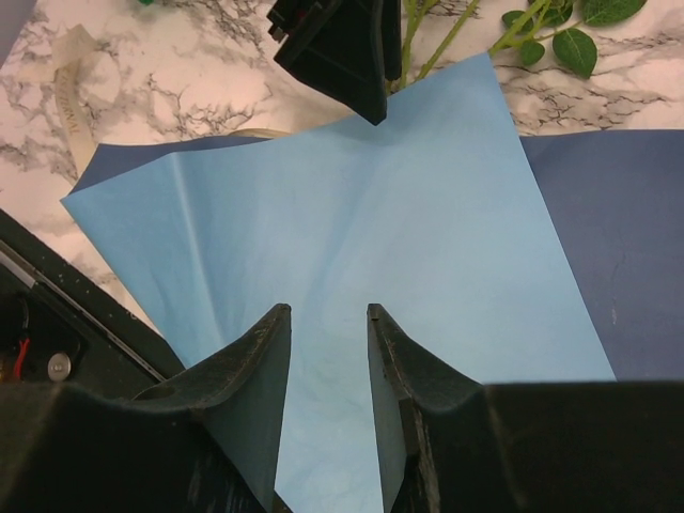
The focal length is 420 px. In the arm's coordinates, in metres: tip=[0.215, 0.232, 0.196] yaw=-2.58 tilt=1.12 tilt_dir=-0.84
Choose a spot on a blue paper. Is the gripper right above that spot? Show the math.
Blue paper: pixel (414, 214)
Going straight down, the gripper lands at: (414, 333)
Offset right in the image: about 0.005 m
Offset up in the image: about 0.093 m
Image right, in the arm's axes = (cos(yaw), sin(yaw)) = (cos(-2.58), sin(-2.58)) = (-0.846, -0.533)
Image up, in the arm's axes = (-sin(yaw), cos(yaw)) = (0.533, -0.846)
Move = offset right * image right + offset up * image up = 0.005 * (-0.846, -0.533) + 0.093 * (0.533, -0.846) = (0.045, -0.081) m
Target = tip + move = (0.215, 0.232) + (0.045, -0.081) = (0.260, 0.151) m
Length of the move = sqrt(0.045^2 + (-0.081)^2) = 0.093 m
Lined up (within 0.02 m)? 0.093 >= 0.02, so no
